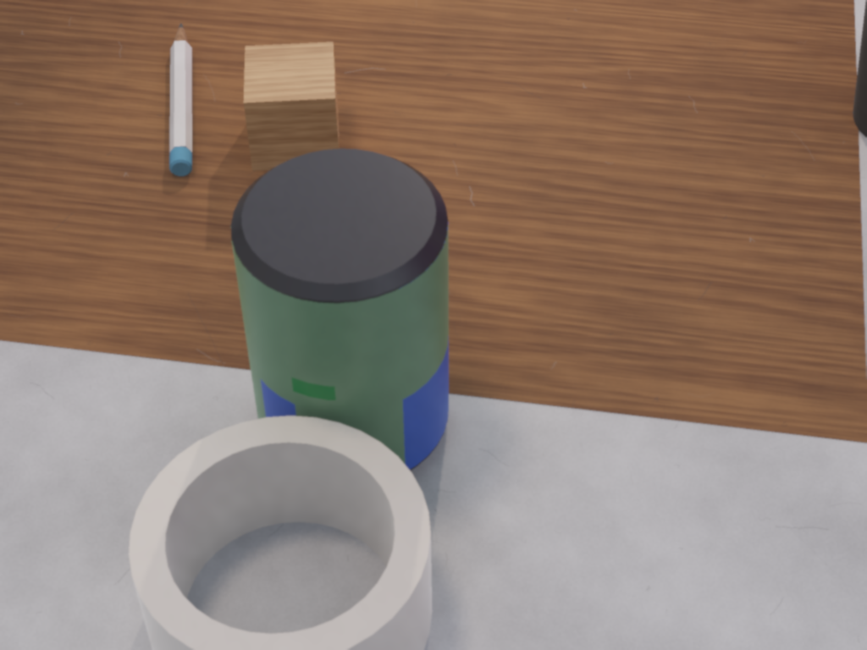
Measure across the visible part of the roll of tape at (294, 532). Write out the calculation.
Real size ≈ 9.9 cm
Opposite edges: (130, 532), (429, 532)
Size in the image = 429 − 130 = 299 px
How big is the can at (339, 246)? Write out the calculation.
Real size ≈ 9.6 cm
Opposite edges: (339, 149), (339, 422)
Size in the image = 422 − 149 = 273 px
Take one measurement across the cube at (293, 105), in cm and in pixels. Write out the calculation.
Real size ≈ 4.0 cm
Opposite edges: (245, 108), (337, 103)
Size in the image = √((337 − 245)² + (108 − 103)²) = 92 px
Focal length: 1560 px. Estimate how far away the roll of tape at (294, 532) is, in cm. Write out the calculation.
Distance from the camera = focal length × real size / size in the image = 1560 × 9.9 / 299 = 51.7 cm
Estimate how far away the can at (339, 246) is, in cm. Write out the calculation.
Distance from the camera = focal length × real size / size in the image = 1560 × 9.6 / 273 = 54.9 cm
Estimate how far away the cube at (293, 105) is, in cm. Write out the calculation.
Distance from the camera = focal length × real size / size in the image = 1560 × 4.0 / 92 = 67.8 cm
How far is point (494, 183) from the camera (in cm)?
69.9
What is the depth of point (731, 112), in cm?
73.0
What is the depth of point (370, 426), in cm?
55.6
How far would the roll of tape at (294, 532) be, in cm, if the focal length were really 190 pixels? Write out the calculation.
Distance from the camera = focal length × real size / size in the image = 190 × 9.9 / 299 = 6.3 cm
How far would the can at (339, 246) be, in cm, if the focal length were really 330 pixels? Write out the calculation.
Distance from the camera = focal length × real size / size in the image = 330 × 9.6 / 273 = 11.6 cm
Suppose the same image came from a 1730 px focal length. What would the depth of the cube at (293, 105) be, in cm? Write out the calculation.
Distance from the camera = focal length × real size / size in the image = 1730 × 4.0 / 92 = 75.2 cm
